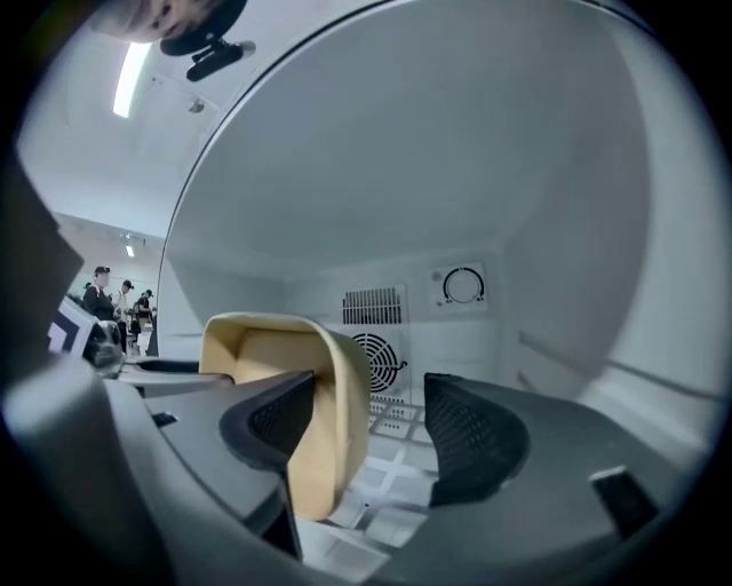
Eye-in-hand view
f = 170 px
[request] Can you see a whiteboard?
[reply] No.
[request] fan grille visible?
[reply] Yes.
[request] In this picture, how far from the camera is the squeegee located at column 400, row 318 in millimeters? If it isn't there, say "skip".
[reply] skip
[request] So how far is the spot at pixel column 467, row 307 from the spot at pixel column 307, row 294 in millimeters?
[reply] About 238 mm.
[request] At which pixel can you see a dial, and how far away, in millimeters? If it isn't there, say "skip".
[reply] column 463, row 287, 189 mm
